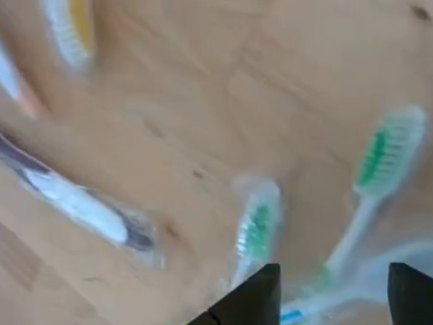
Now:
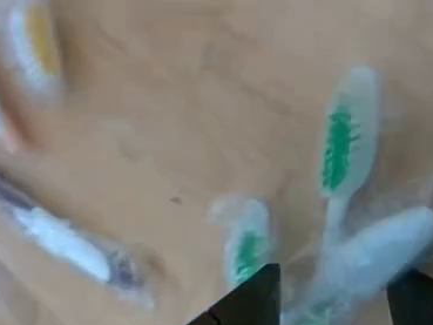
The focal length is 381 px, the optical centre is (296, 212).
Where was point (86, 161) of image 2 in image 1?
[109, 133]
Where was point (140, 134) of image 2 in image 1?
[168, 114]
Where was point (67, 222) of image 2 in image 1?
[85, 187]
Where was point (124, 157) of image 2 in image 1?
[150, 133]
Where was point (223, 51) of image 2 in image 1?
[256, 53]
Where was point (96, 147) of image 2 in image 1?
[122, 121]
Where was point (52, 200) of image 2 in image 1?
[65, 164]
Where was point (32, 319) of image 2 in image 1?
[31, 277]
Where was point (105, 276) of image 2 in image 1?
[121, 238]
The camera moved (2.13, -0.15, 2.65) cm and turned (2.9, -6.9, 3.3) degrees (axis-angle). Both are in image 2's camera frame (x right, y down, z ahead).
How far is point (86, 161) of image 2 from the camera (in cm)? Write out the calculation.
In image 1: (109, 133)
Lens distortion: small
Without the rotation = (109, 133) rotated by (-2.9, 6.9, -3.3) degrees = (161, 165)
Disparity in x = 161 - 86 = 75 px
Pixels from centre = 161 - 296 = -135 px
Depth = (focal length * move right - pixels from centre * move ahead) / disparity = (381 * 2.13 - (-135) * 2.65) / 75 = (811.53 - (-357.75)) / 75 = 1169.28 / 75 = 15.6 cm
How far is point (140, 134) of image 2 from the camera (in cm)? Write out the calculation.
In image 1: (168, 114)
Lens distortion: small
Without the rotation = (168, 114) rotated by (-2.9, 6.9, -3.3) degrees = (214, 143)
Disparity in x = 214 - 140 = 74 px
Pixels from centre = 214 - 296 = -82 px
Depth = (focal length * move right - pixels from centre * move ahead) / disparity = (381 * 2.13 - (-82) * 2.65) / 74 = (811.53 - (-217.3)) / 74 = 1028.83 / 74 = 13.9 cm
